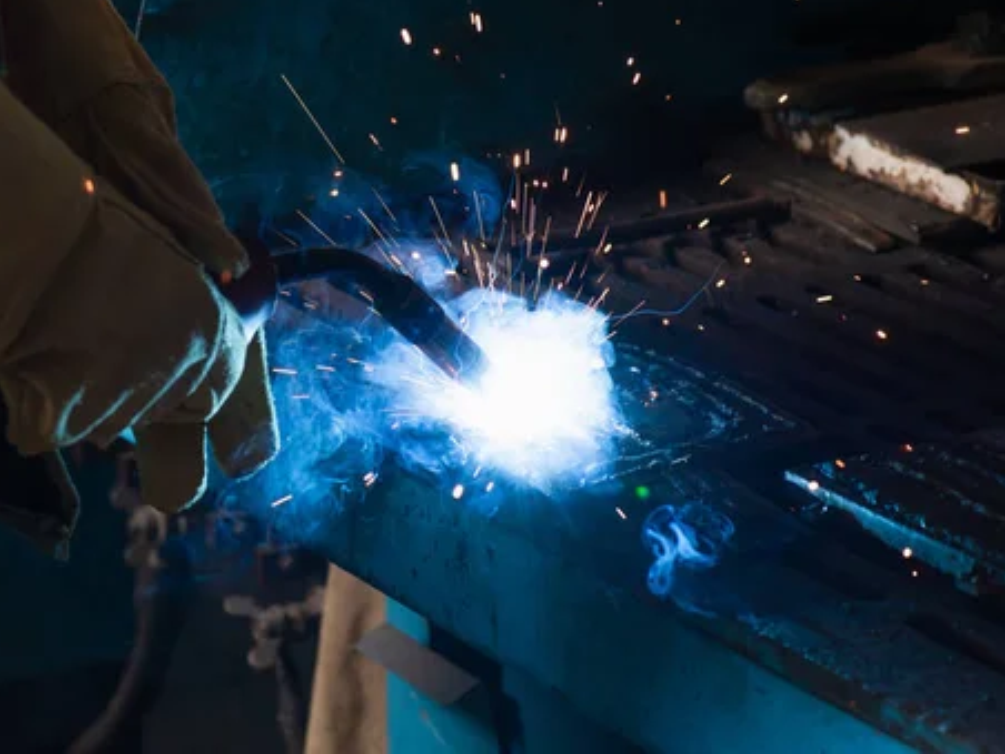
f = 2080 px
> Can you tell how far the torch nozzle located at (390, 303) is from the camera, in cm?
It's 131.2 cm away.
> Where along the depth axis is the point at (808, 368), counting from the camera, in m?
The depth is 1.397 m.
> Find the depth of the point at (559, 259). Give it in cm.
About 160.0 cm from the camera.
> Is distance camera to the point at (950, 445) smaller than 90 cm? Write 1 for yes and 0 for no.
0
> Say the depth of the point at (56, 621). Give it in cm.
Maybe 194.5 cm.
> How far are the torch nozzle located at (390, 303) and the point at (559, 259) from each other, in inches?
approx 12.6 in
